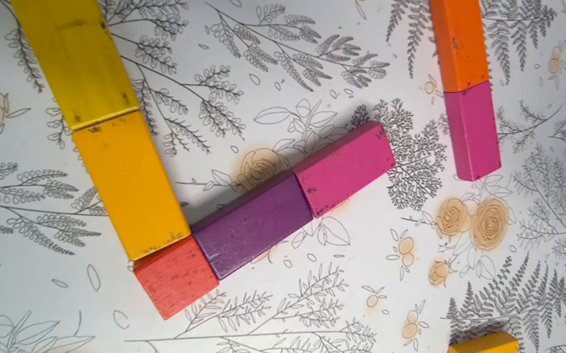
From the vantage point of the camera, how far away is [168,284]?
0.188 metres

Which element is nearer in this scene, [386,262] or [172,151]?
[172,151]

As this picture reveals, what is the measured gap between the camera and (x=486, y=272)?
0.282 metres

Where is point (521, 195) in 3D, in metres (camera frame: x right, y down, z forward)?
(0.194, 0.014, 0.283)

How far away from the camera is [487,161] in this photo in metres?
0.245

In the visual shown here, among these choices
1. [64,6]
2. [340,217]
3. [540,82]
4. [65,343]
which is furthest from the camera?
[540,82]

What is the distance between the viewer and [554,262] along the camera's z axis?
1.017 ft

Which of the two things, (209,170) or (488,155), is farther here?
(488,155)

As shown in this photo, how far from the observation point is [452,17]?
0.721 ft

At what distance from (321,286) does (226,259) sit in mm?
70

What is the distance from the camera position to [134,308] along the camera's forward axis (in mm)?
199

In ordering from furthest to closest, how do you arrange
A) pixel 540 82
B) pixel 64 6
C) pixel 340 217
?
pixel 540 82, pixel 340 217, pixel 64 6

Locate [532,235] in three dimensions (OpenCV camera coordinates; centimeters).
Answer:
(21.2, 4.7, 29.5)

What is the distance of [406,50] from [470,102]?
0.054 m

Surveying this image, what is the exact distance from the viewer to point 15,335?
18.4 centimetres

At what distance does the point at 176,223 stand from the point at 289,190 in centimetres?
5.9

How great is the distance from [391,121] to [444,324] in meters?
0.155

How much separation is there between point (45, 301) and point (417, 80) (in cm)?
23.4

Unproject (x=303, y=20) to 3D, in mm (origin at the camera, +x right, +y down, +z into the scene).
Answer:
(12, -82, 206)

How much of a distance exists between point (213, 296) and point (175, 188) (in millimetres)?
61

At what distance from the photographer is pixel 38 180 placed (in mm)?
178

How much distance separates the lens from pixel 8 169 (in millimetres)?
174

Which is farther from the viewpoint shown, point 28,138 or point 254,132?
point 254,132
